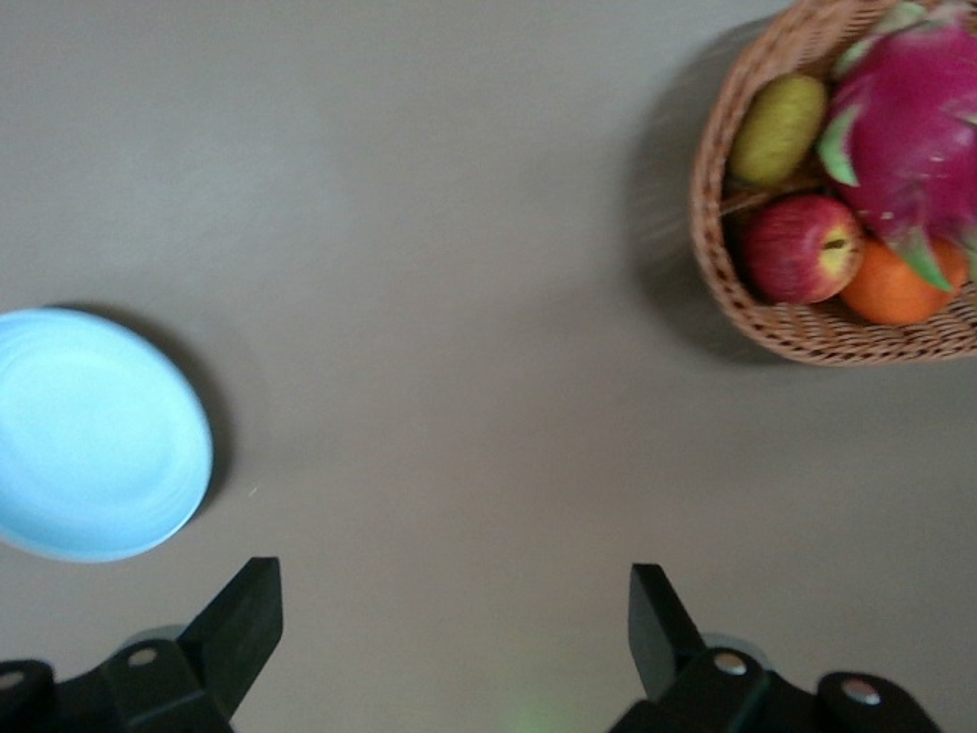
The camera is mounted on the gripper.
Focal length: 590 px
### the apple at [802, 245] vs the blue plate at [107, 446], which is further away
The blue plate

